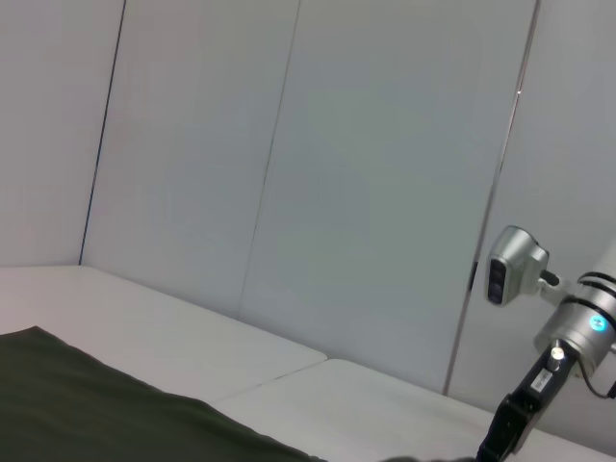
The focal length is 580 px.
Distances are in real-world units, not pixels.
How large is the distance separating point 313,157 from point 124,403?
527 mm

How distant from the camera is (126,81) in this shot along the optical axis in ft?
3.789

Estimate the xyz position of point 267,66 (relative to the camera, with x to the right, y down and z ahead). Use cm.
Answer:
(-6.0, -29.3, 102.4)

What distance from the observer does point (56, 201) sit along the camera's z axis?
112.1 cm

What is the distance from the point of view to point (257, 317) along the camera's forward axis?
40.73 inches

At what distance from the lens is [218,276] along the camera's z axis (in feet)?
3.514

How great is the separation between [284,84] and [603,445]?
28.61 inches

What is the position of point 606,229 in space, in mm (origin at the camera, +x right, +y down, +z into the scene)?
(408, -7, 792)

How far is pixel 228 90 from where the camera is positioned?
1059 millimetres

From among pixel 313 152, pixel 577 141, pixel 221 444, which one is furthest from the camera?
pixel 313 152

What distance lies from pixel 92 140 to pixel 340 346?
632 mm

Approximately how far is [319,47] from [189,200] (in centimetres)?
36.4

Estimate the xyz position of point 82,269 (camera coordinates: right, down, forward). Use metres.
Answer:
(-0.431, 0.069, 1.163)

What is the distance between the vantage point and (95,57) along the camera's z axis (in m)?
1.119

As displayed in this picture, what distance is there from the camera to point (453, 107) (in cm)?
88.3

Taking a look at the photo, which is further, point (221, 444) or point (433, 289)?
point (433, 289)

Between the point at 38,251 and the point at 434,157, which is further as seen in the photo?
the point at 38,251

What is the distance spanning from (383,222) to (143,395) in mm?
464

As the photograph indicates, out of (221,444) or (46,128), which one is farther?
(46,128)

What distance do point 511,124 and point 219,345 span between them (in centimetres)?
53.4

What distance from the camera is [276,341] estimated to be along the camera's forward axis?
3.201 feet

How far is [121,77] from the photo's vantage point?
1.158m

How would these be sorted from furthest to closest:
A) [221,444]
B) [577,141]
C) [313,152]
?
[313,152] > [577,141] > [221,444]
